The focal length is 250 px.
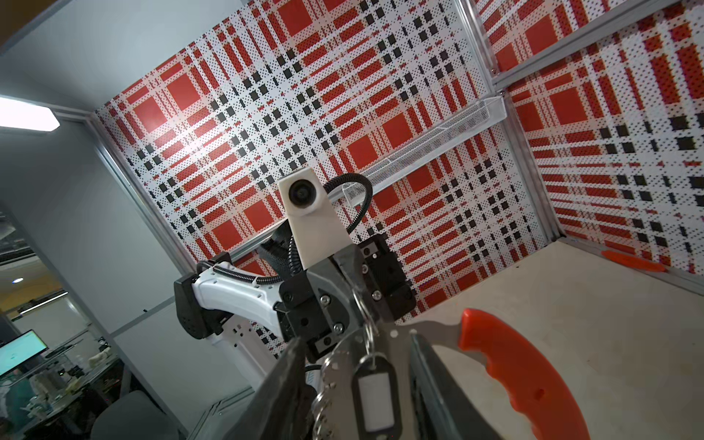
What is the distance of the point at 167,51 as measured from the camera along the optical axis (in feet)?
2.189

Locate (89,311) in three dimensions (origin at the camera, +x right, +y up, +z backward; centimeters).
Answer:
(-89.5, -30.1, -82.6)

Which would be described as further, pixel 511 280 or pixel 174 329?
pixel 174 329

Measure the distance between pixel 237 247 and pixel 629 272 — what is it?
3.190 ft

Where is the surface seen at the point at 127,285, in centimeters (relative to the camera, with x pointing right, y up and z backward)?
(-75.0, -21.6, -80.9)

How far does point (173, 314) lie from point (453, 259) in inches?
37.29

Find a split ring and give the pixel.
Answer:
(367, 319)

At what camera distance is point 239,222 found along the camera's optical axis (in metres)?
0.758

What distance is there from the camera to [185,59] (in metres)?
0.671

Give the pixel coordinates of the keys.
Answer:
(375,396)

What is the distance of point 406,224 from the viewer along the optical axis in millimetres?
767

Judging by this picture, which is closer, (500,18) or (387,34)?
(500,18)

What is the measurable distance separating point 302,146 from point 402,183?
0.314 metres

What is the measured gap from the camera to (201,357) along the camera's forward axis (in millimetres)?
864

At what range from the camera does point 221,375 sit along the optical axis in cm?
87.9

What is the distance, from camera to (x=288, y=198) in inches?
7.85

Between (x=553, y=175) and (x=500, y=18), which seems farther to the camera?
(x=553, y=175)

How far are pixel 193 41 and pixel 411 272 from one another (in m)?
0.882

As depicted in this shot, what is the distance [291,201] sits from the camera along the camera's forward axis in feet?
0.659
